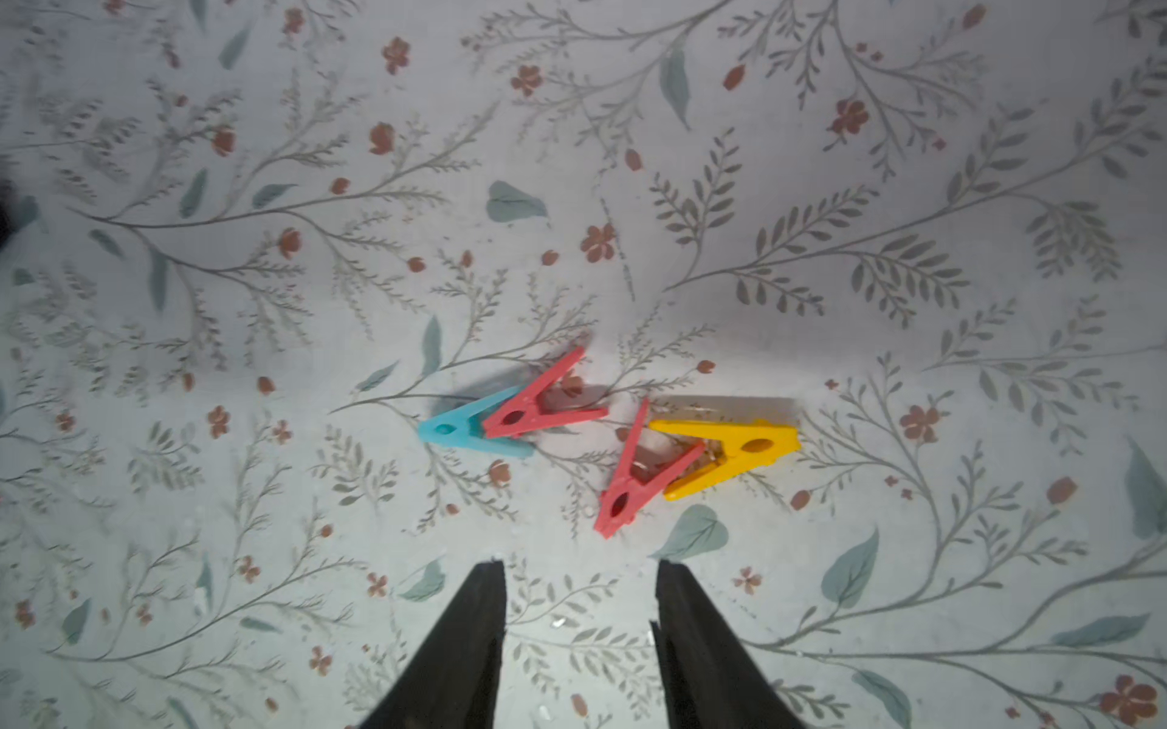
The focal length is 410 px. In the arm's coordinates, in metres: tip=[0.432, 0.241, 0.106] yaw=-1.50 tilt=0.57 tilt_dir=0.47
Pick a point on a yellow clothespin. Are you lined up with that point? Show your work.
Yellow clothespin: pixel (739, 451)
Going straight down, the gripper lands at: (625, 501)
Offset right in the image ≈ 0.045 m
Offset up in the image ≈ 0.021 m
Image right, in the arm's axes = (cos(yaw), sin(yaw)) = (cos(-1.50), sin(-1.50)) = (0.071, -0.997)
Image up, in the arm's axes = (-sin(yaw), cos(yaw)) = (0.997, 0.071)
Move = offset right × image right + offset up × image up = 0.045 × (0.071, -0.997) + 0.021 × (0.997, 0.071) = (0.024, -0.043) m
Target = tip + move = (0.432, 0.241) + (0.024, -0.043) = (0.456, 0.198) m
Length of the move = √(0.024² + (-0.043)²) = 0.049 m
Lined up (within 0.02 m)? 0.049 ≥ 0.02, so no
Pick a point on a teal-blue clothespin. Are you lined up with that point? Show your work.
Teal-blue clothespin: pixel (464, 432)
Going straight down, the gripper lands at: (625, 501)
Offset right in the image ≈ -0.072 m
Offset up in the image ≈ 0.024 m
Image right, in the arm's axes = (cos(yaw), sin(yaw)) = (cos(-1.50), sin(-1.50)) = (0.071, -0.997)
Image up, in the arm's axes = (-sin(yaw), cos(yaw)) = (0.997, 0.071)
Move = offset right × image right + offset up × image up = -0.072 × (0.071, -0.997) + 0.024 × (0.997, 0.071) = (0.019, 0.073) m
Target = tip + move = (0.432, 0.241) + (0.019, 0.073) = (0.451, 0.314) m
Length of the move = √(0.019² + 0.073²) = 0.075 m
Lined up (within 0.02 m)? 0.075 ≥ 0.02, so no
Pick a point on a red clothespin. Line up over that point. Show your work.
Red clothespin: pixel (543, 404)
Going straight down, the gripper lands at: (625, 501)
Offset right in the image ≈ -0.038 m
Offset up in the image ≈ 0.036 m
Image right, in the arm's axes = (cos(yaw), sin(yaw)) = (cos(-1.50), sin(-1.50)) = (0.071, -0.997)
Image up, in the arm's axes = (-sin(yaw), cos(yaw)) = (0.997, 0.071)
Move = offset right × image right + offset up × image up = -0.038 × (0.071, -0.997) + 0.036 × (0.997, 0.071) = (0.033, 0.040) m
Target = tip + move = (0.432, 0.241) + (0.033, 0.040) = (0.465, 0.281) m
Length of the move = √(0.033² + 0.040²) = 0.052 m
Lined up before the move (within 0.02 m)? 0.052 ≥ 0.02, so no
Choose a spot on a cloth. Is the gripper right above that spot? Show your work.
Cloth: pixel (253, 189)
Going straight down, the gripper lands at: (625, 501)
Offset right in the image ≈ -0.210 m
Offset up in the image ≈ 0.146 m
Image right, in the arm's axes = (cos(yaw), sin(yaw)) = (cos(-1.50), sin(-1.50)) = (0.071, -0.997)
Image up, in the arm's axes = (-sin(yaw), cos(yaw)) = (0.997, 0.071)
Move = offset right × image right + offset up × image up = -0.210 × (0.071, -0.997) + 0.146 × (0.997, 0.071) = (0.131, 0.220) m
Target = tip + move = (0.432, 0.241) + (0.131, 0.220) = (0.563, 0.461) m
Length of the move = √(0.131² + 0.220²) = 0.256 m
Lined up (within 0.02 m)? 0.256 ≥ 0.02, so no
